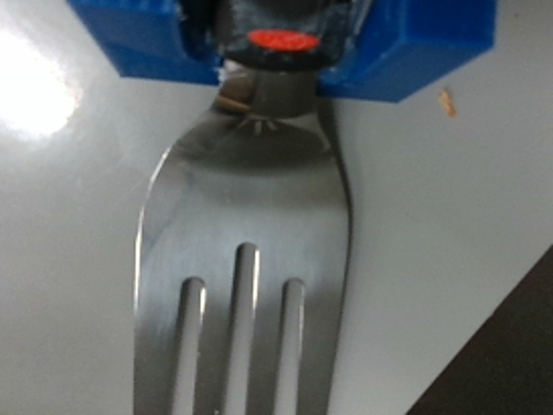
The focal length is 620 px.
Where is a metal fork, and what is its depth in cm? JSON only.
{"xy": [250, 185], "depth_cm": 12.4}
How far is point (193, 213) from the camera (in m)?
0.12
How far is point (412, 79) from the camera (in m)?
0.10
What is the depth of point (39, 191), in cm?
12.1
